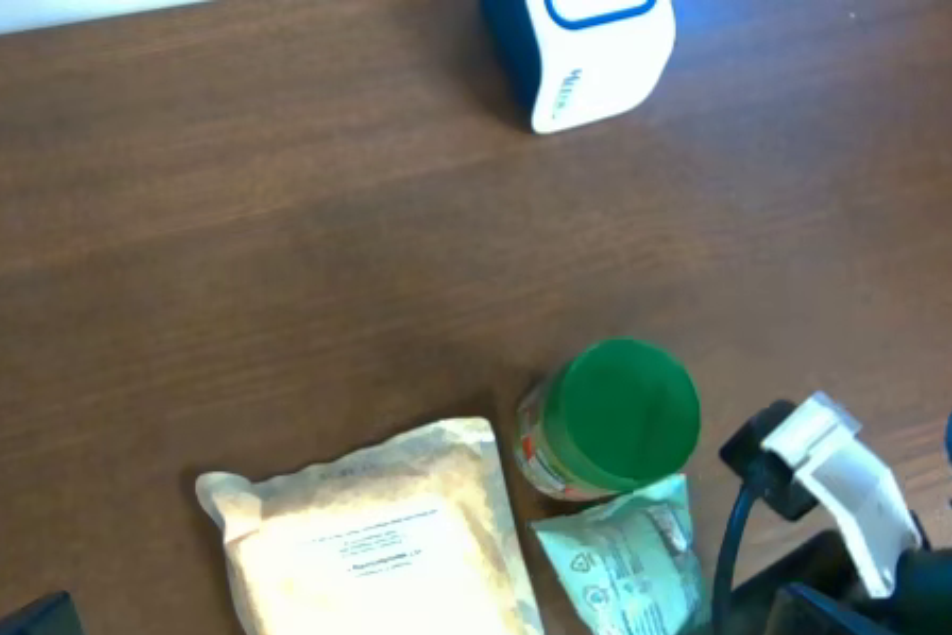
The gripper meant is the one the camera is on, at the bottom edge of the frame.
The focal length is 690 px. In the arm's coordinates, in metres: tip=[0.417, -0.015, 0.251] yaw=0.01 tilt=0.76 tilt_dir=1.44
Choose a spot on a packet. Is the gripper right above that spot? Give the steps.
Packet: pixel (375, 561)
Spot straight below the gripper: (359, 602)
Offset right in the image ≈ 0.006 m
Offset up in the image ≈ 0.019 m
Image right, in the arm's axes = (cos(yaw), sin(yaw)) = (cos(0.01), sin(0.01)) = (1.000, 0.010)
Image up, in the arm's axes = (-sin(yaw), cos(yaw)) = (-0.010, 1.000)
Move = offset right × image right + offset up × image up = 0.006 × (1.000, 0.010) + 0.019 × (-0.010, 1.000) = (0.006, 0.019) m
Goal = tip + move = (0.417, -0.015) + (0.006, 0.019) = (0.423, 0.004) m
Distance to move = √(0.006² + 0.019²) = 0.01992 m
Lined up (within 0.02 m)? 0.01992 < 0.02, so yes
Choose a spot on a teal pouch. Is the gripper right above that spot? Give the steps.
Teal pouch: pixel (621, 544)
Spot straight below the gripper: (359, 602)
Offset right in the image ≈ 0.125 m
Offset up in the image ≈ 0.028 m
Image right, in the arm's axes = (cos(yaw), sin(yaw)) = (cos(0.01), sin(0.01)) = (1.000, 0.010)
Image up, in the arm's axes = (-sin(yaw), cos(yaw)) = (-0.010, 1.000)
Move = offset right × image right + offset up × image up = 0.125 × (1.000, 0.010) + 0.028 × (-0.010, 1.000) = (0.125, 0.029) m
Goal = tip + move = (0.417, -0.015) + (0.125, 0.029) = (0.542, 0.014) m
Distance to move = √(0.125² + 0.029²) = 0.128 m
Lined up (within 0.02 m)? 0.128 ≥ 0.02, so no
